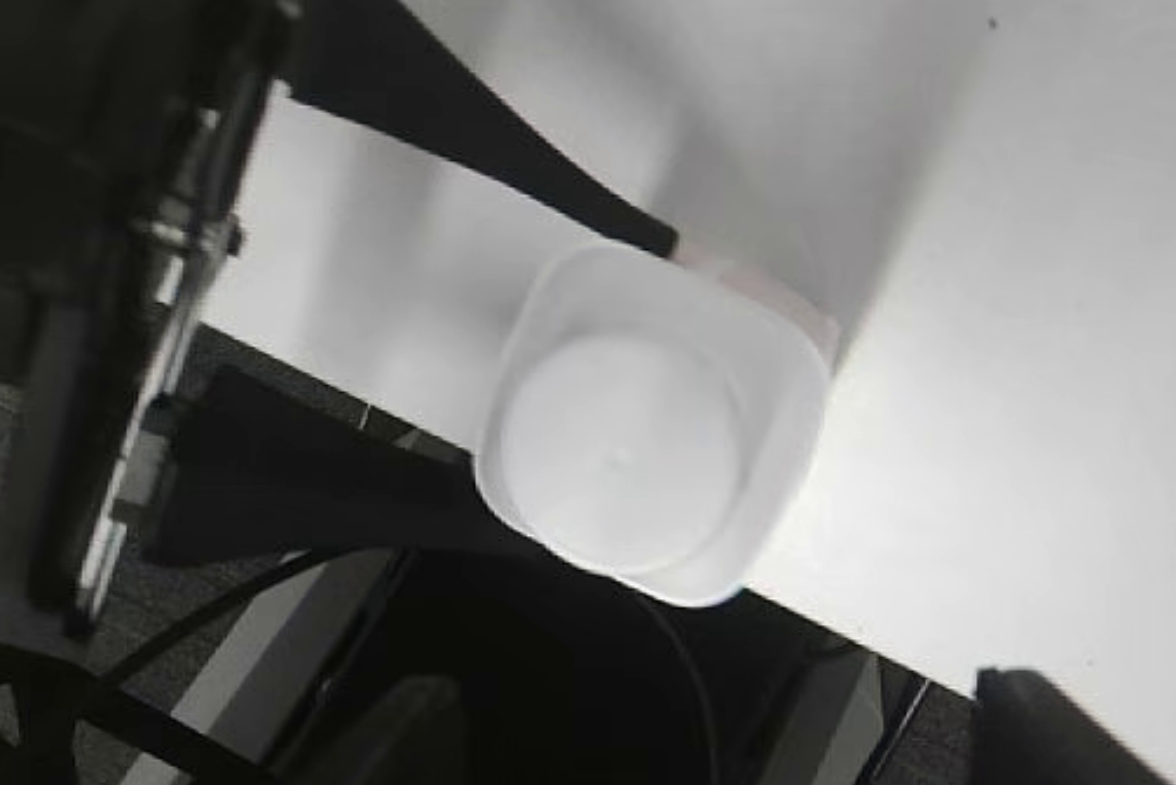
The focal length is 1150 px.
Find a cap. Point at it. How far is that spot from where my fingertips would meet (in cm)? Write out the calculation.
Where the fingertips would meet: pixel (718, 758), depth ≈ 12.1 cm
Cap: pixel (619, 458), depth ≈ 18.5 cm
Forward = object depth - fingertip depth = 18.5 - 12.1 = 6.4 cm
Right of the fingertips ≈ -1.6 cm
Down from the fingertips ≈ -3.5 cm
Total distance = √(forward² + right² + down²) = √(6.4² + (-1.6)² + (-3.5)²) = 7.5 cm
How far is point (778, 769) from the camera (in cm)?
77.0
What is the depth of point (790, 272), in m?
0.293
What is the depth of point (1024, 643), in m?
0.314
